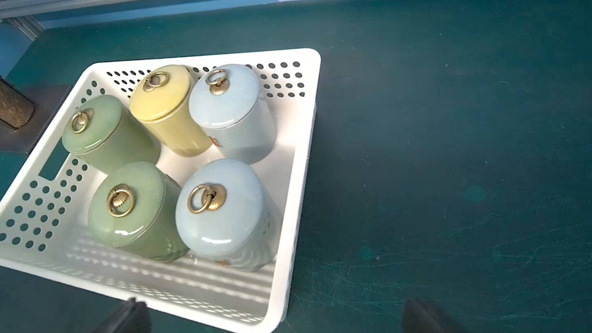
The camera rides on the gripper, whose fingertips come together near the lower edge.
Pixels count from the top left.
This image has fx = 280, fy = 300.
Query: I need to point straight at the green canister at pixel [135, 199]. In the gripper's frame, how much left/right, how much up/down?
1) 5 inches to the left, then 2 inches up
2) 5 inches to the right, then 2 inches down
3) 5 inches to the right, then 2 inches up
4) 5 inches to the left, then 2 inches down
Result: 4)
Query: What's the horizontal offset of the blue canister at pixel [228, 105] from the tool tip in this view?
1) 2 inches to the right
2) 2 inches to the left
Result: 2)
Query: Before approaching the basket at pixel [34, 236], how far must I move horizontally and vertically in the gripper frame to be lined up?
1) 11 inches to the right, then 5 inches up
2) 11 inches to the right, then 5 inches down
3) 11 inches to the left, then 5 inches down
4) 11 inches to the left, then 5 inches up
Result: 3)
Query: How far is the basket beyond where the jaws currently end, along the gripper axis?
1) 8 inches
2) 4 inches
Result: 1)
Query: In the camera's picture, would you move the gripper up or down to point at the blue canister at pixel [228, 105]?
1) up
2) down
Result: 1)
